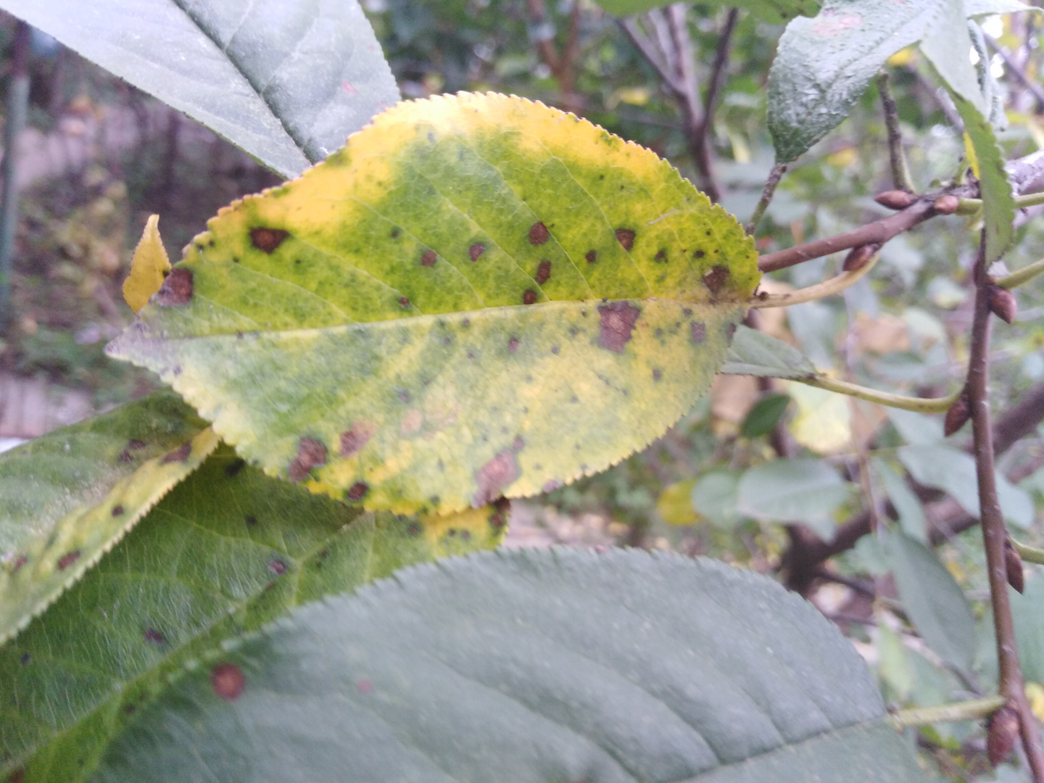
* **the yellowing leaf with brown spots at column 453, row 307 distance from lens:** 9.9 cm
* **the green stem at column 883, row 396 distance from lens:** 13.0 cm
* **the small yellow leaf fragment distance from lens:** 10.2 cm
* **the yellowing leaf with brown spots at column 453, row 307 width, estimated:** 5.1 cm
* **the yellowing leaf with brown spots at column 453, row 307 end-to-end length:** 8.3 cm
